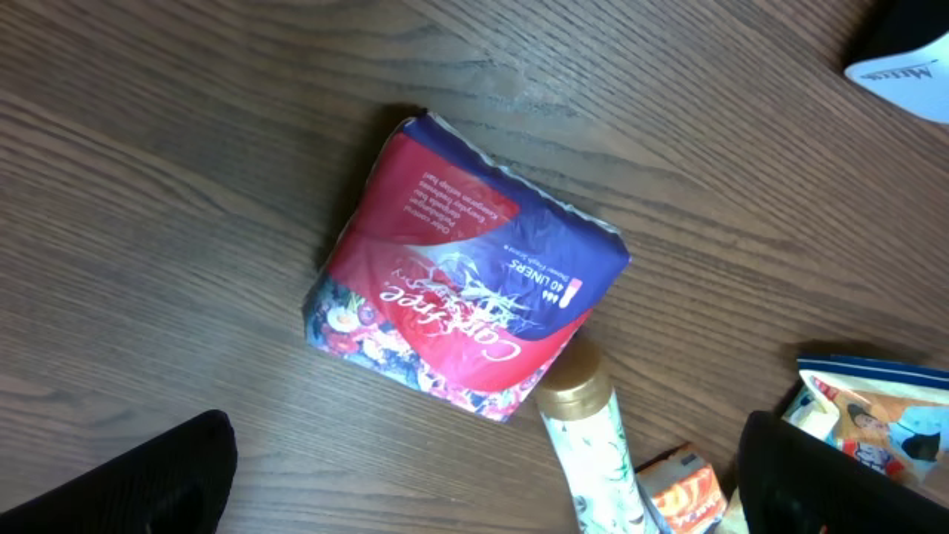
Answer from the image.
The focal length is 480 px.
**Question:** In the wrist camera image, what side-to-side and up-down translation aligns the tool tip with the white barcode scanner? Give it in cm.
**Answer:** Right by 21.1 cm, up by 5.9 cm

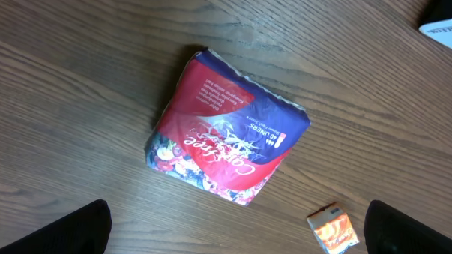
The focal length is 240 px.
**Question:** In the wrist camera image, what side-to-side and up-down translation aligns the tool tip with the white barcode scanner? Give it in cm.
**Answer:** Right by 21.2 cm, up by 5.7 cm

